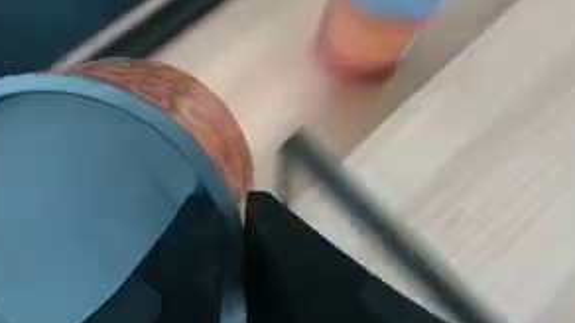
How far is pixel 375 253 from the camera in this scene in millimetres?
370

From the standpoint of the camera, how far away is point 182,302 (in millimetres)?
68

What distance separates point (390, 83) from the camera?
18.00 inches

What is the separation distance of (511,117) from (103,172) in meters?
0.34

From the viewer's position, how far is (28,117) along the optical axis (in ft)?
0.37

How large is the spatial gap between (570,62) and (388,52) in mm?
112

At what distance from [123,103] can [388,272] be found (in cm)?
28.6

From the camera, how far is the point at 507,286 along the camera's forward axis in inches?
14.70

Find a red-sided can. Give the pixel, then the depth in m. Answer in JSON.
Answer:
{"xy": [58, 229], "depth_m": 0.120}

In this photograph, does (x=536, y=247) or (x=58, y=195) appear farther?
(x=536, y=247)

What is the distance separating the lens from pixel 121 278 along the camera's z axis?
12.3cm

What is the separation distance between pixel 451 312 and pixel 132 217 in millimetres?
277

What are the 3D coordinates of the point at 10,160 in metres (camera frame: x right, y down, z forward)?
(-0.052, 0.000, 0.114)

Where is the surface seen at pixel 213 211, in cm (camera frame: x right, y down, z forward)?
(-1.1, 0.8, 9.8)

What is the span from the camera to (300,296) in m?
0.07

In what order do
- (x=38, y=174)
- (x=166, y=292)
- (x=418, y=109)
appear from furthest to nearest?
(x=418, y=109), (x=38, y=174), (x=166, y=292)

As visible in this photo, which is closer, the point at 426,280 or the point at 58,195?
the point at 58,195

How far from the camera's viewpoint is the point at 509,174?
0.40m
